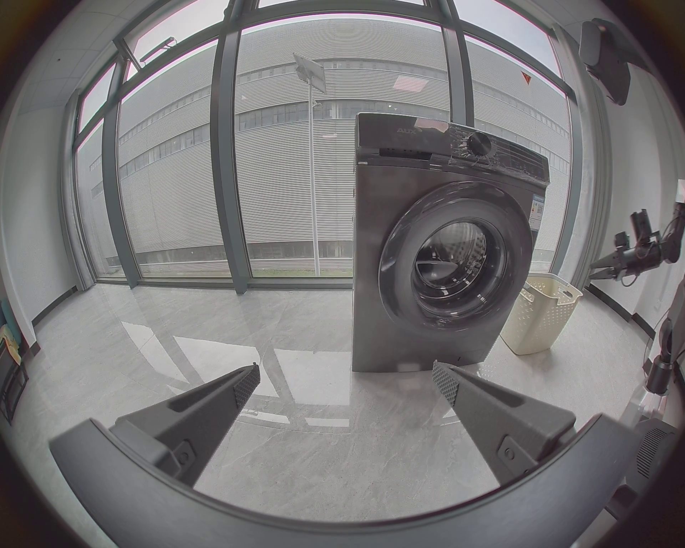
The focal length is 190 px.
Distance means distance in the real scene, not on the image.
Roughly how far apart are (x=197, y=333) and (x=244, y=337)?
1.017 feet

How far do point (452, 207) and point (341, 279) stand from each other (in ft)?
3.25

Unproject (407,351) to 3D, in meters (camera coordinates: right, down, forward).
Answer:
(0.234, 0.282, 0.610)

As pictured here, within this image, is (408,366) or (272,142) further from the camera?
(272,142)

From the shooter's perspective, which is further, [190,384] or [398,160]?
[190,384]

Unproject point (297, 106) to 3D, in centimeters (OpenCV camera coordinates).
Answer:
(-26.4, -99.8, 85.9)

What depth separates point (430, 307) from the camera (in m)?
0.54

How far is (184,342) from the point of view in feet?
2.53

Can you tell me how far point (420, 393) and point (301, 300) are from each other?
859 mm

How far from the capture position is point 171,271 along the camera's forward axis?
1.35 metres

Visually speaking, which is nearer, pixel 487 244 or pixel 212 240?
pixel 487 244

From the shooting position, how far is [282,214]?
45.72 inches

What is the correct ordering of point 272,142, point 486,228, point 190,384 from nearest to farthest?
point 486,228 < point 190,384 < point 272,142

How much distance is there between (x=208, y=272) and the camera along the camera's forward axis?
4.430 feet

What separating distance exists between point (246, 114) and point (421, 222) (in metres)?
1.28

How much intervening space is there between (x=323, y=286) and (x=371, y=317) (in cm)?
78.6

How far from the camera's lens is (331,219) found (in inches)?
46.09

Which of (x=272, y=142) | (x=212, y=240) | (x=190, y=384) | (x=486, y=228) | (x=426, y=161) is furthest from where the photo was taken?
(x=212, y=240)

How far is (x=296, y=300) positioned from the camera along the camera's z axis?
3.869 ft

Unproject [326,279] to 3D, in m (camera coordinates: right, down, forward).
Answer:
(-0.106, 0.046, 1.327)

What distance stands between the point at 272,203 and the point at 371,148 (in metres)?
0.95

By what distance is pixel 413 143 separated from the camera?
33.5 centimetres

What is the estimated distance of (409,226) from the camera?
402 millimetres
